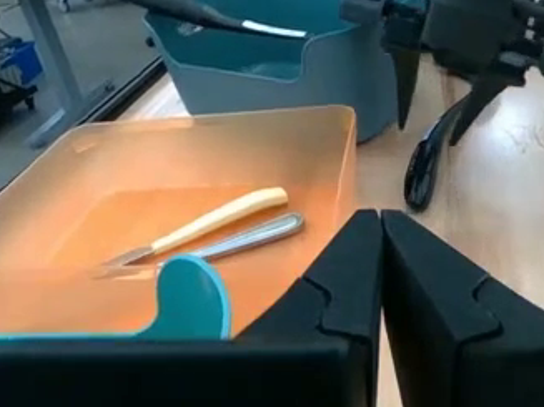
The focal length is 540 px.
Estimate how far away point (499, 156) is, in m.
0.47
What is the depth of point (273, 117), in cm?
44.7
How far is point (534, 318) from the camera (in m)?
0.06
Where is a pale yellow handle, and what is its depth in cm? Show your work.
Position in the image: (263, 198)
Edge pixels: (151, 244), (284, 191)
Size in the image = sqrt((284 - 151)^2 + (244 - 191)^2) = 143 px
True size: about 11.0 cm
Depth = focal length * true size / size in the image = 540 * 11.0 / 143 = 41.5 cm
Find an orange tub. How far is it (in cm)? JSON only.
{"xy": [125, 180], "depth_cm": 49.0}
